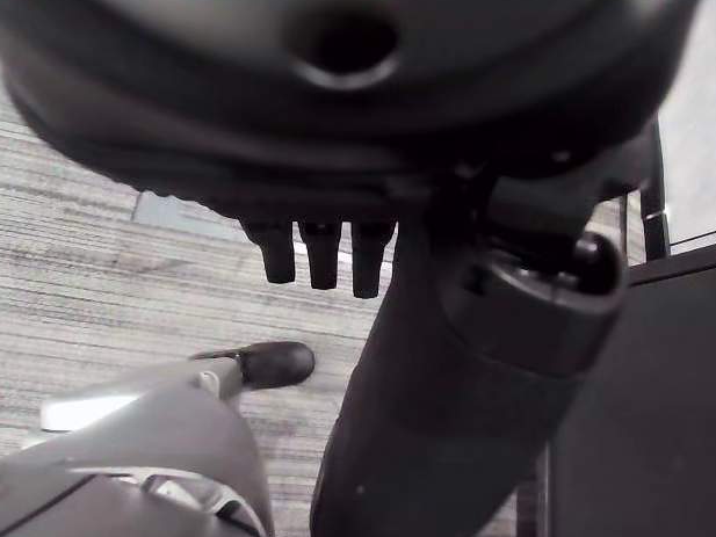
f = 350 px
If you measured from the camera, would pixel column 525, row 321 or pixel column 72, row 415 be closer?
pixel column 525, row 321
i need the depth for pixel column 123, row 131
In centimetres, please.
5.7
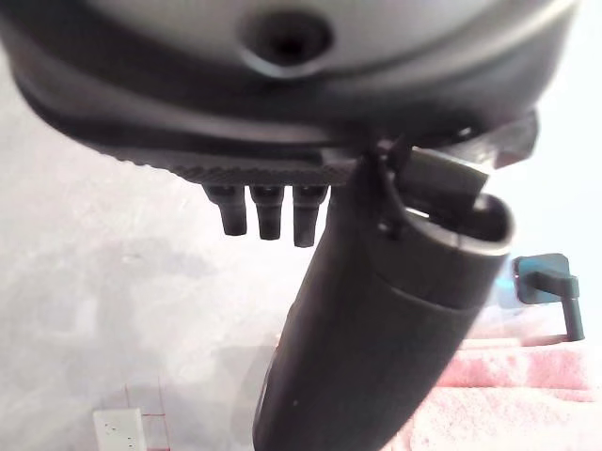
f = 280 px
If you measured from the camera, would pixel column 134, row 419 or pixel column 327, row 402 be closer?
pixel column 327, row 402
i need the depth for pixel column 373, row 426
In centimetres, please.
7.9
